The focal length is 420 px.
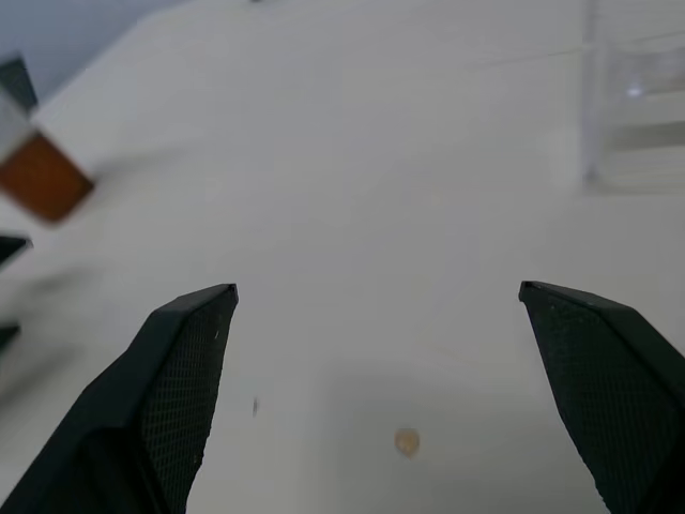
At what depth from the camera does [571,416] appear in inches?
3.20

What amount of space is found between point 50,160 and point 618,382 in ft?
1.385

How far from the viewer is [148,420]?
5.8cm

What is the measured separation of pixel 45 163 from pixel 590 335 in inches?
16.26

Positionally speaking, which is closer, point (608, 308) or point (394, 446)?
point (608, 308)

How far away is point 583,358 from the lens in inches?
3.05

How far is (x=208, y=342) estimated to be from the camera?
0.272 ft

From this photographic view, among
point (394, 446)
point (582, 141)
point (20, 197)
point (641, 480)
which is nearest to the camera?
point (641, 480)

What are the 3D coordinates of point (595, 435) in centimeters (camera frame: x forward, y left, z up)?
(7.4, -4.5, -3.1)

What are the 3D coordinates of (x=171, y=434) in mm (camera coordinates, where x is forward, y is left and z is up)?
(65, 25, -27)

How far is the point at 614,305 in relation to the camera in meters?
0.078

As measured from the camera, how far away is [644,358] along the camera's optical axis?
64mm

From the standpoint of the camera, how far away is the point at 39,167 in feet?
1.148

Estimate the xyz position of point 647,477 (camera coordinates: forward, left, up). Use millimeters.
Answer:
(62, -46, -32)

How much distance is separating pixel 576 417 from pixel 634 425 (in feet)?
0.051

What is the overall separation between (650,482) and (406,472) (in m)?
0.080

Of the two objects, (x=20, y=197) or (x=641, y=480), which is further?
(x=20, y=197)

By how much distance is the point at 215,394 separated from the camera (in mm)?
88

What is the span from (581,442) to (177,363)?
7.4 centimetres

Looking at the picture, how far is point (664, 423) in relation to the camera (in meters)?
0.059

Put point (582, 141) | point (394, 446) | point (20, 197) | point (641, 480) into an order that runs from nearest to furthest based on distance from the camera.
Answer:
point (641, 480)
point (394, 446)
point (582, 141)
point (20, 197)

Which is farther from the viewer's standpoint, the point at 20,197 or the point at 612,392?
the point at 20,197
